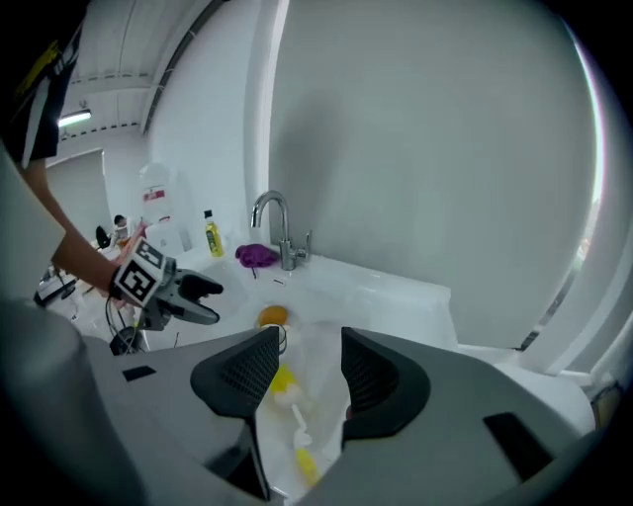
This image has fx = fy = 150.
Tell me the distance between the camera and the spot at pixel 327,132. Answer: The depth is 46 centimetres.
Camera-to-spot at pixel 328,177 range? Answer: Close to 52 centimetres.
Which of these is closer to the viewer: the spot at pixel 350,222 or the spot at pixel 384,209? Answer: Pretty sure it's the spot at pixel 384,209.
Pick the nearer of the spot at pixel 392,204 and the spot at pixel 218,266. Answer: The spot at pixel 392,204, it seems.
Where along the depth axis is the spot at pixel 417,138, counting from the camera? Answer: Approximately 33 centimetres.
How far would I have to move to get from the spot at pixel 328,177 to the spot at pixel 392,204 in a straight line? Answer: roughly 25 centimetres
